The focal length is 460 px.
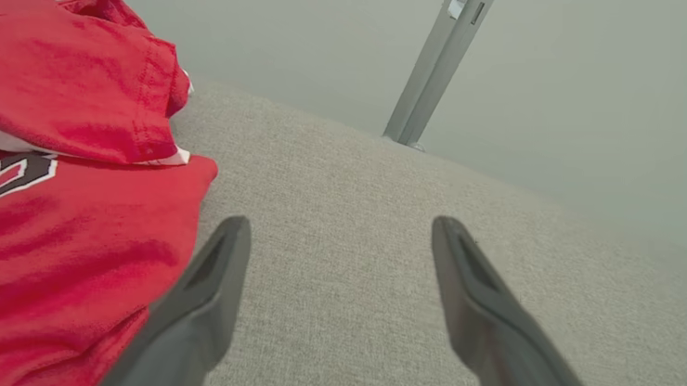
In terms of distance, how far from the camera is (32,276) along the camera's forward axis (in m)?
0.172

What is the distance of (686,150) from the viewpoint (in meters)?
0.866

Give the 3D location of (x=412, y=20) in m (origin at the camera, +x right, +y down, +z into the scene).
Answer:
(0.109, -0.272, 0.725)

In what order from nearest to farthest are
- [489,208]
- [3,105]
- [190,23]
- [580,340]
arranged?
[3,105]
[580,340]
[489,208]
[190,23]

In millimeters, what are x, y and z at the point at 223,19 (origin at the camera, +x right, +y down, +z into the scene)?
(-189, -273, 711)

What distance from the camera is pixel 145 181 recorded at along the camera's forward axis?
0.222 metres

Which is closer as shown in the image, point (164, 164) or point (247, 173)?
point (164, 164)

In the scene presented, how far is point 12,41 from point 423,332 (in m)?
0.300

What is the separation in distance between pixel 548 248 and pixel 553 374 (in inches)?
14.57

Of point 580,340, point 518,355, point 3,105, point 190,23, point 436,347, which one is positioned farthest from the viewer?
point 190,23

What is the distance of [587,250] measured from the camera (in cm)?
43.2

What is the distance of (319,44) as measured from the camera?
738 mm

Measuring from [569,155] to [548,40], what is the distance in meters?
0.233

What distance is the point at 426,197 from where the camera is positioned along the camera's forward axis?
39.8 centimetres

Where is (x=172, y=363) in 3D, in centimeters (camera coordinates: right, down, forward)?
(-2.7, 2.6, 6.8)

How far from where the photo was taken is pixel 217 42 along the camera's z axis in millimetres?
730

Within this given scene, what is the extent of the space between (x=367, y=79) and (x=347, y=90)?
0.038 m

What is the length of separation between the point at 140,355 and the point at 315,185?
0.926 feet

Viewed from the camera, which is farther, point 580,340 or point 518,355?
point 580,340

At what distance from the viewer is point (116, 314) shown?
180mm

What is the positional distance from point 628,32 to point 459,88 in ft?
0.919

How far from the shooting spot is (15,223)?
17.9 cm

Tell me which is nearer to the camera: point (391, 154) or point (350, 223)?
point (350, 223)
